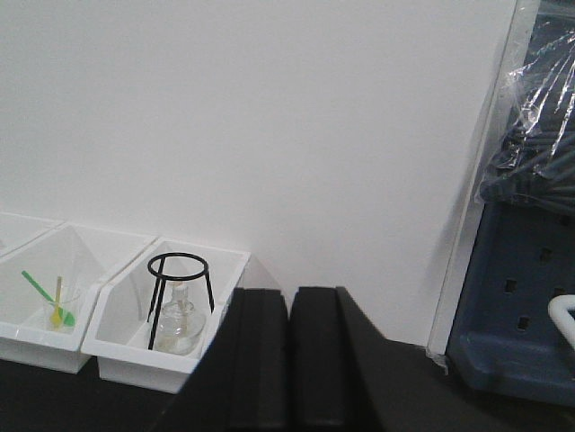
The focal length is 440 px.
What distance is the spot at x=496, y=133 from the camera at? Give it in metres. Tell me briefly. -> I'd estimate 0.631 m.
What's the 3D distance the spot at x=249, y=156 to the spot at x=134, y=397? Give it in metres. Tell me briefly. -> ~0.365 m
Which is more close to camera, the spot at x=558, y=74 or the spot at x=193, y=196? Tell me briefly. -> Pretty sure it's the spot at x=558, y=74.
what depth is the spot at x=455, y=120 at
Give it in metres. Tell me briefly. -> The depth is 0.645 m.
